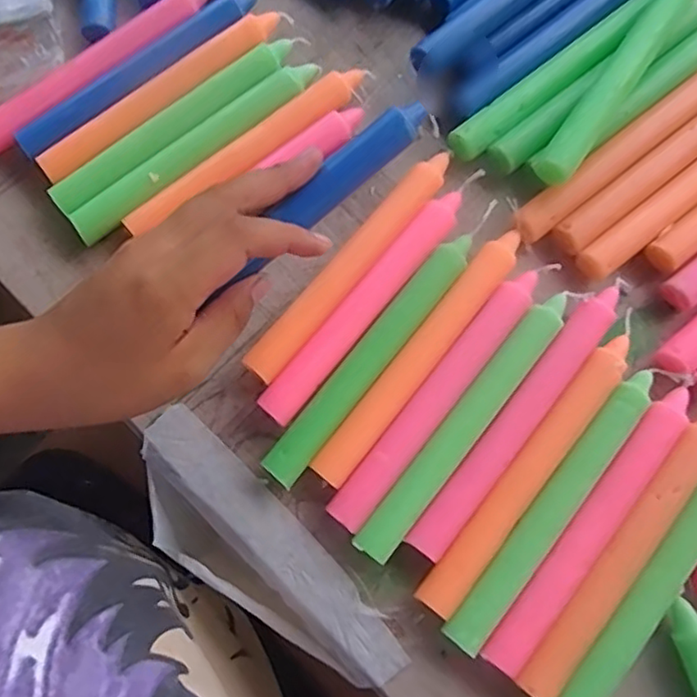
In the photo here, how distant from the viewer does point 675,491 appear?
0.323 metres

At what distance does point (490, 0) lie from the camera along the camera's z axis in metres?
0.363

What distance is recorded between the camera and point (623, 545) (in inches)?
12.64

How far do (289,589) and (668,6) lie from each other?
0.375 meters

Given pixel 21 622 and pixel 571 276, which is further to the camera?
pixel 571 276

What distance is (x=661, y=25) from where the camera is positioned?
0.362m

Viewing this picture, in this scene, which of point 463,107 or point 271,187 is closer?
point 271,187

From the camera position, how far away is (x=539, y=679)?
0.304m

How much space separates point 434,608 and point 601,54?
31.8 cm

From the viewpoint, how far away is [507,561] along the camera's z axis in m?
0.317

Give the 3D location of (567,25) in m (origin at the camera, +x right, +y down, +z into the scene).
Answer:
(0.127, -0.190, 0.384)

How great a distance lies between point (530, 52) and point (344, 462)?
0.258 meters

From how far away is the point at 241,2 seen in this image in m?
0.371

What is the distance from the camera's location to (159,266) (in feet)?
0.821

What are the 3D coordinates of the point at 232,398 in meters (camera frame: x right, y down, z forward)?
(-0.062, 0.027, 0.338)

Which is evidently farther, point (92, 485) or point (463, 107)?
point (92, 485)

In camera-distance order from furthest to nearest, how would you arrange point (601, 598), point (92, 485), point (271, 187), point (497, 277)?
1. point (92, 485)
2. point (497, 277)
3. point (601, 598)
4. point (271, 187)

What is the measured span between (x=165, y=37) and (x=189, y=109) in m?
0.047

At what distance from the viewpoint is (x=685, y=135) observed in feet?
1.220

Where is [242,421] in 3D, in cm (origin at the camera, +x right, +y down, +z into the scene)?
(-5.7, 3.9, 33.6)

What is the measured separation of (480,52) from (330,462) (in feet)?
0.797

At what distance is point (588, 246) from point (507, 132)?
0.256 ft

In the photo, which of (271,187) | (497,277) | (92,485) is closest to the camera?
(271,187)
